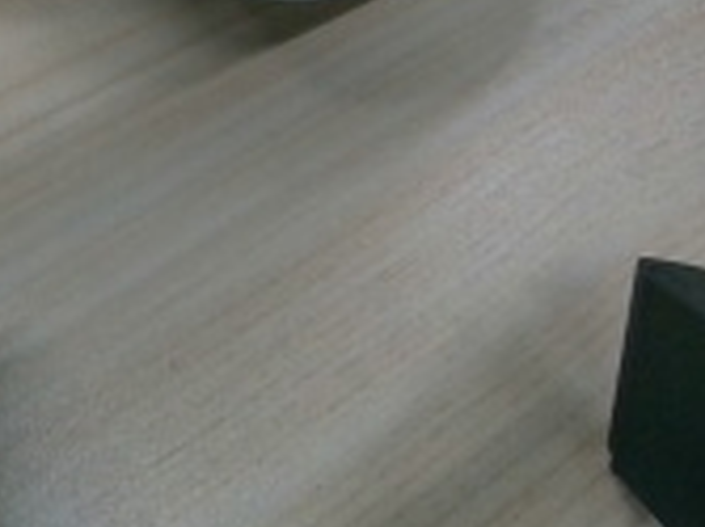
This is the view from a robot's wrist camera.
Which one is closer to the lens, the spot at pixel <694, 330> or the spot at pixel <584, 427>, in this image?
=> The spot at pixel <694, 330>.
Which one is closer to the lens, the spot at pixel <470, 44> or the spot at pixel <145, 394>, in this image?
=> The spot at pixel <145, 394>.
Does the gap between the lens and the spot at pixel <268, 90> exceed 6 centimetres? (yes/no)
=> Yes.
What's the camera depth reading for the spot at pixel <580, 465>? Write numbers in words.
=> Eleven centimetres.
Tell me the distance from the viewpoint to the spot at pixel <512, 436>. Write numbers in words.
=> Eleven centimetres.
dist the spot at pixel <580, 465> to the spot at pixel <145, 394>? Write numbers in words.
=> Five centimetres.
